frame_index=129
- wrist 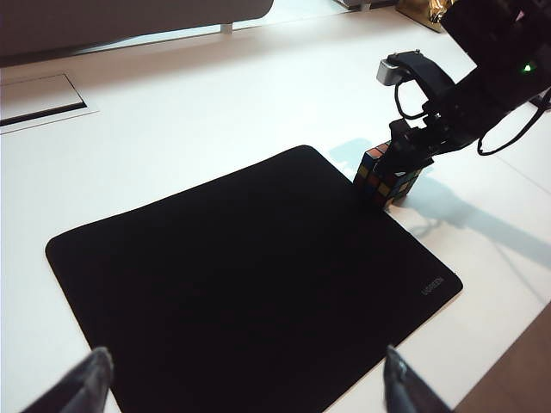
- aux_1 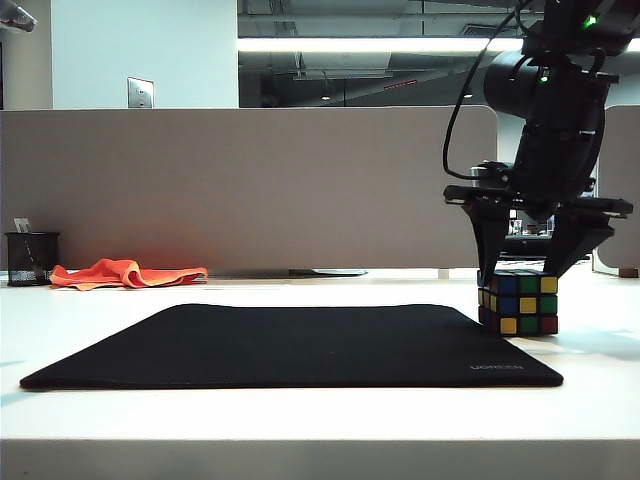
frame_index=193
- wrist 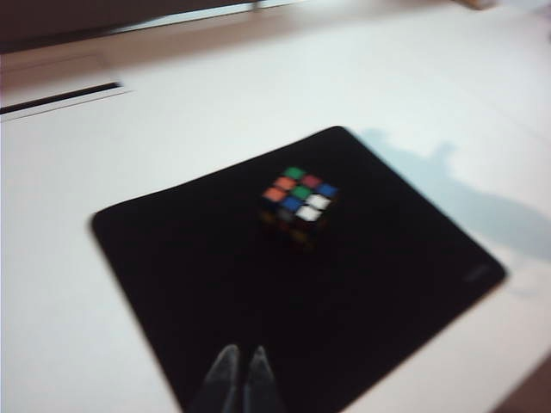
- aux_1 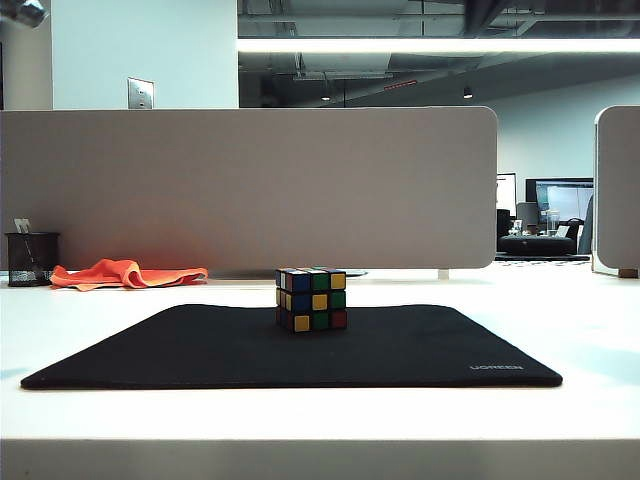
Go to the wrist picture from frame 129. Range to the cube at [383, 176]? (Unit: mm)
488 mm
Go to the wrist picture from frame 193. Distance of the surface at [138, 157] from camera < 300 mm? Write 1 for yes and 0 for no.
0
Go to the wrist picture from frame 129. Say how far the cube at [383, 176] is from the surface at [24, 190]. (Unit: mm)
417 mm
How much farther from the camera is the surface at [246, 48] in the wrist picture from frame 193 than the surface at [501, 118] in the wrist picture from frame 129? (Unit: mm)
283 mm
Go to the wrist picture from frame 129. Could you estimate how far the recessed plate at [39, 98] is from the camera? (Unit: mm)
544 mm
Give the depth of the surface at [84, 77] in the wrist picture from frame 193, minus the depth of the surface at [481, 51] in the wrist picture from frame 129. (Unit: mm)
201 mm
